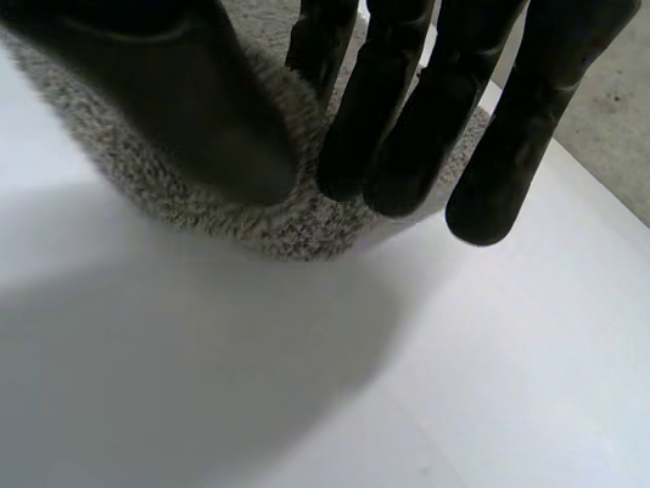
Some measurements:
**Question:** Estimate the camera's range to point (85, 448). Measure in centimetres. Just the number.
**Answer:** 9.7

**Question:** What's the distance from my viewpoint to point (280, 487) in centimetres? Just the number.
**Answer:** 10.6

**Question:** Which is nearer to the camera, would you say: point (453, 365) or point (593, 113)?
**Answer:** point (453, 365)

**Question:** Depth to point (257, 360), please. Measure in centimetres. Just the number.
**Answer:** 12.4

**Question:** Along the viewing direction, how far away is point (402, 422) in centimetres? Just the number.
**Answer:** 13.5

